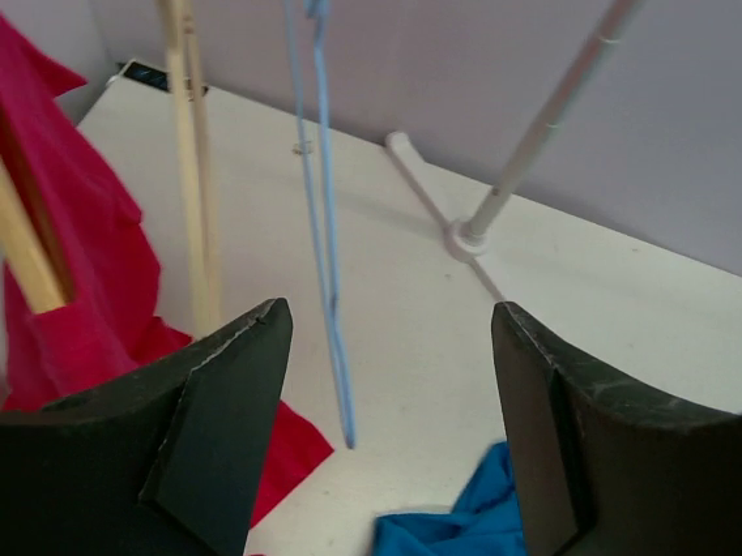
> The t-shirt at [456, 529] within 700 mm of the fingers' ends?
yes
